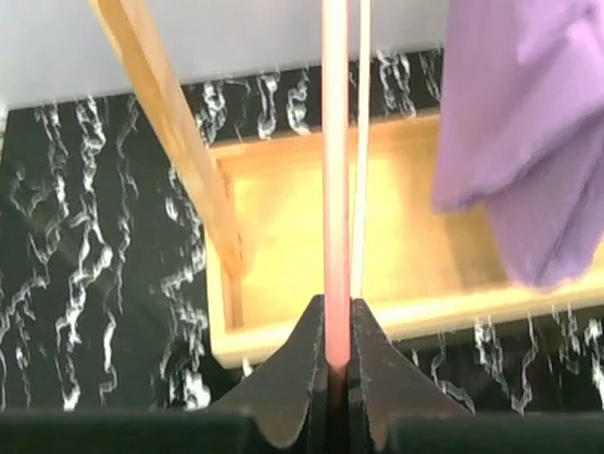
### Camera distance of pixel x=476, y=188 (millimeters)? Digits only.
392

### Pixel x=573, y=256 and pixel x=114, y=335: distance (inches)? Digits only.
18

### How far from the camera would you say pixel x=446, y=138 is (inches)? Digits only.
20

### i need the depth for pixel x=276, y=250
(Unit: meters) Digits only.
0.64

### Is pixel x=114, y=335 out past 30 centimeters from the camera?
yes

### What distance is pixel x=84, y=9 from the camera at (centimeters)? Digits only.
67

